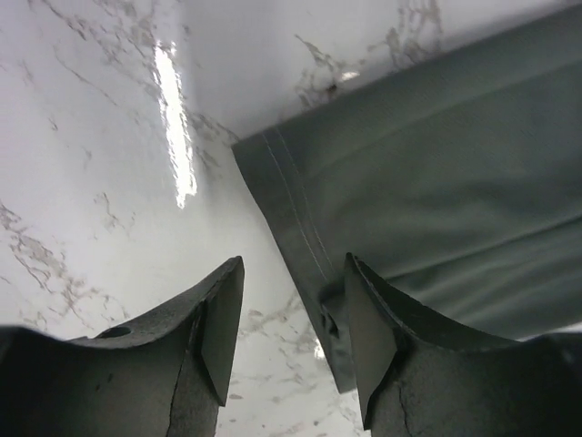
* **camera range to the point at 200,101 (meters):** 0.143
* **nearest pick (the point at 135,34, the point at 46,393):** point at 46,393
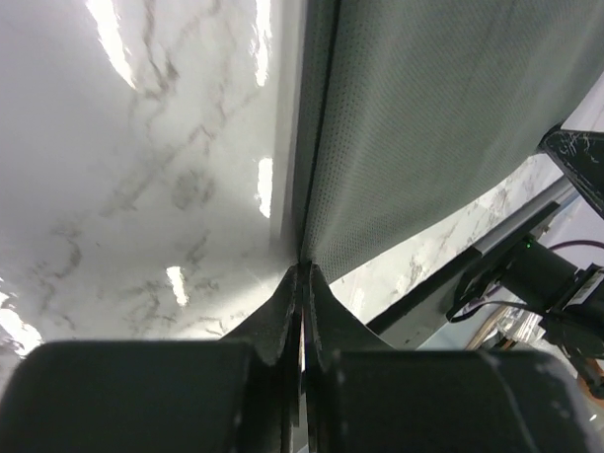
* **camera range to the point at 273,179 (meters):** 0.121
* **nearest pick (the point at 340,28, the point at 458,306):** point at 340,28
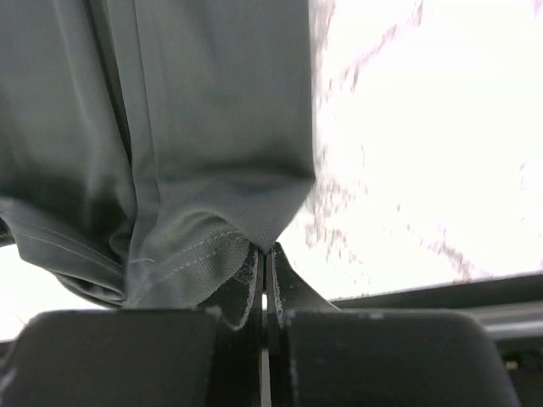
* **camera range to the point at 532,107 (meters):** 0.174
